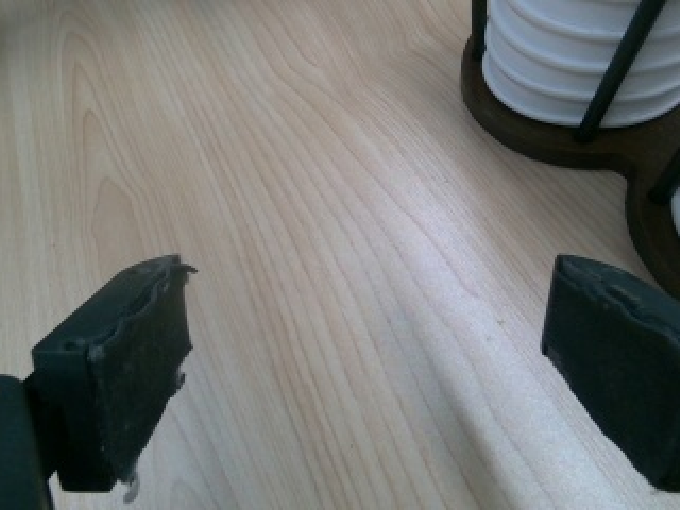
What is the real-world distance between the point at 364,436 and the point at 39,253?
0.18 meters

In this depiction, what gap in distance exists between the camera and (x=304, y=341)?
0.18 meters

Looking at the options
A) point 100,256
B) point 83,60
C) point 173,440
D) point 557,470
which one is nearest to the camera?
point 557,470

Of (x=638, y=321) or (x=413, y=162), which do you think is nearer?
(x=638, y=321)

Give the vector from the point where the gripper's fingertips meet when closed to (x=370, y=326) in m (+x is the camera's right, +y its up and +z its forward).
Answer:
(0.006, -0.021, 0.066)

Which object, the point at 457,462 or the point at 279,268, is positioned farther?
the point at 279,268

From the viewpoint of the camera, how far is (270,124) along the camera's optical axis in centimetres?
23.8

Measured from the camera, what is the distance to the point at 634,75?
165 millimetres

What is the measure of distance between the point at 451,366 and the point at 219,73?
0.675 ft

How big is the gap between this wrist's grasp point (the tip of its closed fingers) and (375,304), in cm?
7.2

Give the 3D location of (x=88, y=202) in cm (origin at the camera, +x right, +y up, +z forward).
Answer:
(-12.9, 2.7, 23.2)

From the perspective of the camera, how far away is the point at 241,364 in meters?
0.18

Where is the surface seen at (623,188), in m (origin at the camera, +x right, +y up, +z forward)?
(0.115, 0.027, 0.190)

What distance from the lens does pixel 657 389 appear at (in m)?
0.07

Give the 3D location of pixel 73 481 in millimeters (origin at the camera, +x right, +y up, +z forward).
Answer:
(-39, -33, 66)

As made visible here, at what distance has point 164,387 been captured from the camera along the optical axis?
0.265ft

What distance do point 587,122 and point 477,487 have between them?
140mm

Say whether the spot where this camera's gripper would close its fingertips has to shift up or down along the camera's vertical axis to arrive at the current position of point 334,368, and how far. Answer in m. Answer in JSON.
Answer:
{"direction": "down", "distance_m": 0.036}

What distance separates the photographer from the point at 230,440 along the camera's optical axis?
0.17 m

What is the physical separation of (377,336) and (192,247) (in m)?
0.09

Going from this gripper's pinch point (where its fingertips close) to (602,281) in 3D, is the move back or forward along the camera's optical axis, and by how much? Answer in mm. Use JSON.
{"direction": "back", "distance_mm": 31}

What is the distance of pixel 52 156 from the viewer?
25.3 centimetres

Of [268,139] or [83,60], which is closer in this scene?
[268,139]

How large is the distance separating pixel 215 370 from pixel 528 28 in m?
0.17

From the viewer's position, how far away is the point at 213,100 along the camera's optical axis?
0.25 meters

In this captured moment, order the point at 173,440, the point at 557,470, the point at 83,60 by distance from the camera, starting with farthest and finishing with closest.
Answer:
the point at 83,60
the point at 173,440
the point at 557,470

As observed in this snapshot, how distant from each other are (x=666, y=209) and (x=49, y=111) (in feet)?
1.04
